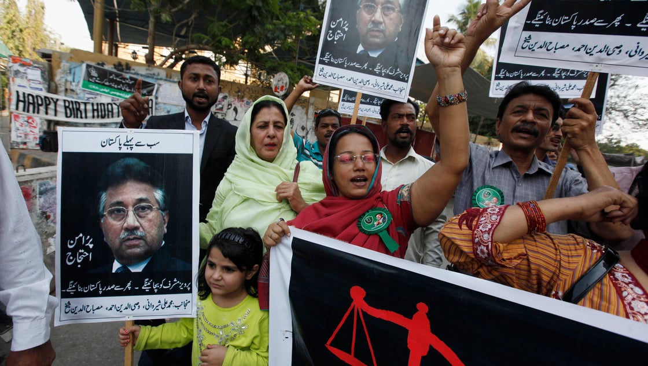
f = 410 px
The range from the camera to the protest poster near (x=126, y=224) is one hundred thirty-five centimetres.
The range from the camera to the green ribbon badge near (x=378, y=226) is one hundred twenty-three centimetres.
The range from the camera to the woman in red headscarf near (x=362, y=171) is one hundred twenty-nine centimetres.
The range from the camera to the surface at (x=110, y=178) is one hundred thirty-six centimetres.
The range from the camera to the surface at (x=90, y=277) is one hundred thirty-three centimetres.
